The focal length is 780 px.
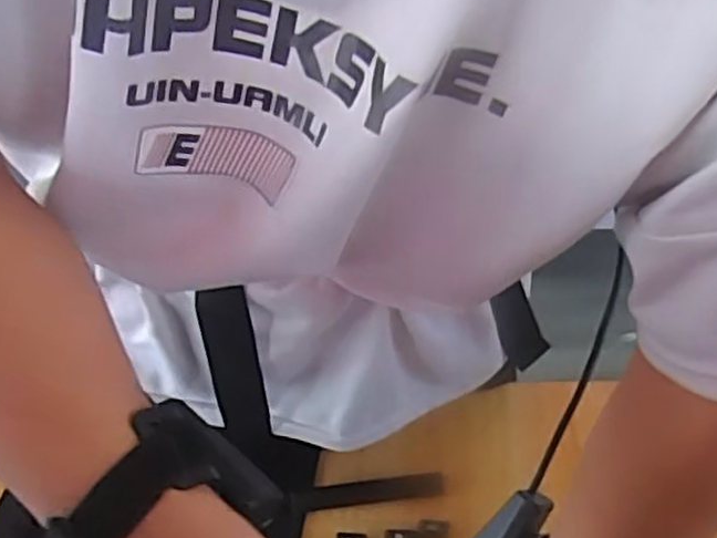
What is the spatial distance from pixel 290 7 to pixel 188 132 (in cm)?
6.8

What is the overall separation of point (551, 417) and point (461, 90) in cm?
40.7

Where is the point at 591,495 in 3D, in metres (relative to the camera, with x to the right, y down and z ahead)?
(0.120, 0.116, 0.395)

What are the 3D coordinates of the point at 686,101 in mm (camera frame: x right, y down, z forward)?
(106, -54, 247)

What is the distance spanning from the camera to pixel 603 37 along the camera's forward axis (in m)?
0.253

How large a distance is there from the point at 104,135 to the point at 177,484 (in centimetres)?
13.4

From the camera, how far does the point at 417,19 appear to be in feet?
0.838

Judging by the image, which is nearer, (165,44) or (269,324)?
(165,44)

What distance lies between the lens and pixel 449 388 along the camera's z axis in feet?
1.864

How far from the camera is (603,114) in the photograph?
0.269 metres

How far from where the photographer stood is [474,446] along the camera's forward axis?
616 mm

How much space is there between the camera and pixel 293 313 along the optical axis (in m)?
0.460

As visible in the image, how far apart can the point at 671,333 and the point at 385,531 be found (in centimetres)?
31.6

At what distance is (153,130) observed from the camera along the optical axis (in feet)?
1.019

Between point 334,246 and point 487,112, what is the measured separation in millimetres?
86

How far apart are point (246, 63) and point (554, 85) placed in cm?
11.8

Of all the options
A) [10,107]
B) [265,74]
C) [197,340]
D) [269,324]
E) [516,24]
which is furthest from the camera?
[197,340]

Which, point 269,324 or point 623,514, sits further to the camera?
point 269,324

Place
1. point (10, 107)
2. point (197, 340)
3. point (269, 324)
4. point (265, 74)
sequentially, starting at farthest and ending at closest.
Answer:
1. point (197, 340)
2. point (269, 324)
3. point (10, 107)
4. point (265, 74)

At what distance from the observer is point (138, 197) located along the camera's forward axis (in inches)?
13.14

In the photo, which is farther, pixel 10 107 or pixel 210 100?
pixel 10 107

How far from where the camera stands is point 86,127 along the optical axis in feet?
0.992

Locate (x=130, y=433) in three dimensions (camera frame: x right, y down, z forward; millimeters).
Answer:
(-86, 62, 300)
